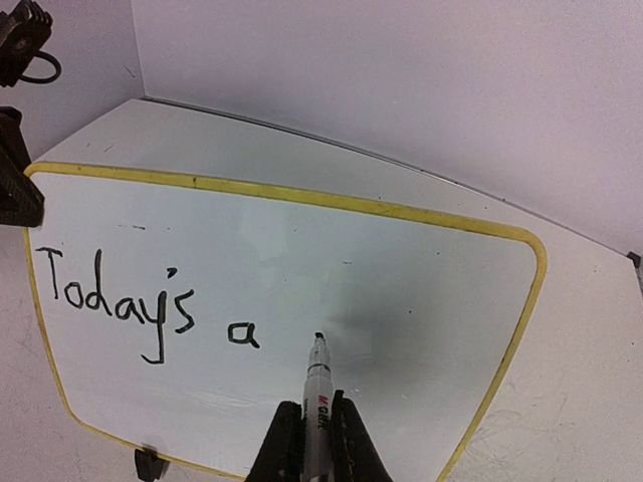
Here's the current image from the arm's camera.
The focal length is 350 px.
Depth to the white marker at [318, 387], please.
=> 105 mm
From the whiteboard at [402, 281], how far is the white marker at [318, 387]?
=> 69 mm
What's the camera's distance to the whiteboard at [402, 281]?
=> 155 mm
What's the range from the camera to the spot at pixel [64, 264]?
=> 167 mm
